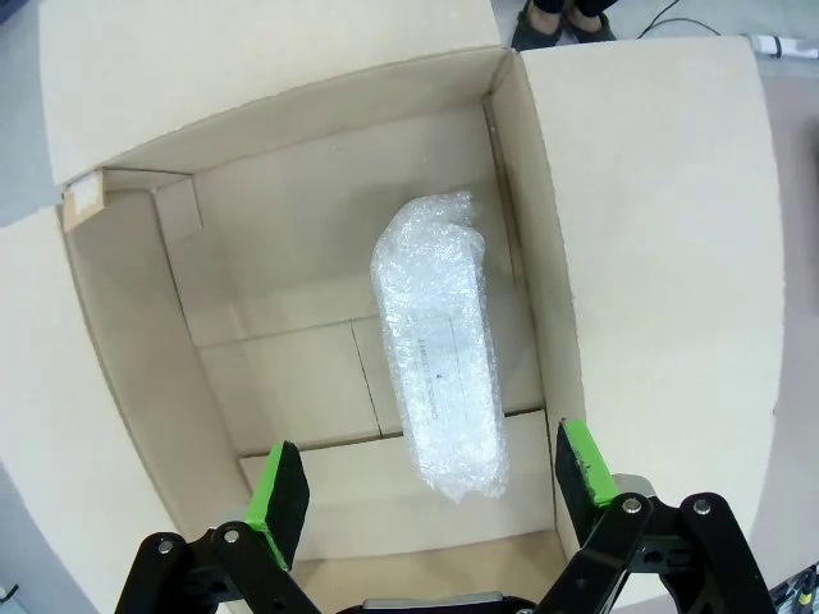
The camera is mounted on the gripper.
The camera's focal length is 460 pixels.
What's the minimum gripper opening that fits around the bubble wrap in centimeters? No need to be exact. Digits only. 6
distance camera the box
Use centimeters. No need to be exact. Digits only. 30
